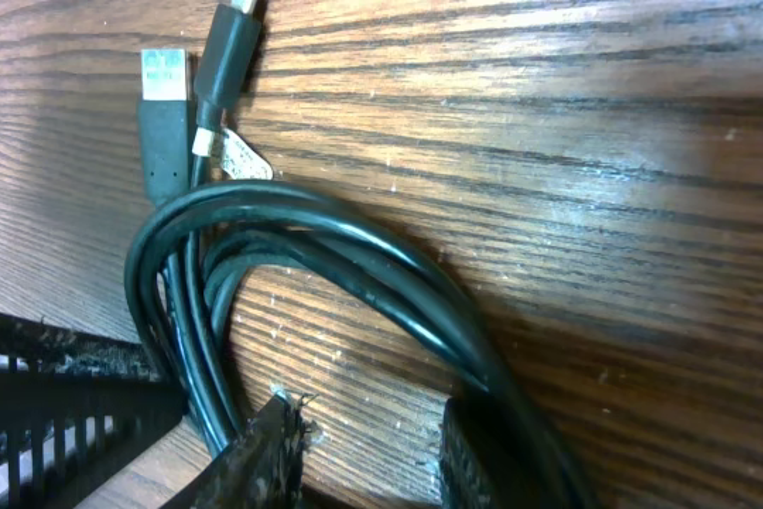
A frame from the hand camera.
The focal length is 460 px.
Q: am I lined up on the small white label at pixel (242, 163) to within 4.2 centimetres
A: No
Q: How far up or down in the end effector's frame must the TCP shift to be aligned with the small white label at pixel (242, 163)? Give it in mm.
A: Shift 44 millimetres up.
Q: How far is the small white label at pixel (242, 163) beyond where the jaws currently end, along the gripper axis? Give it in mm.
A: 41 millimetres along the approach axis.
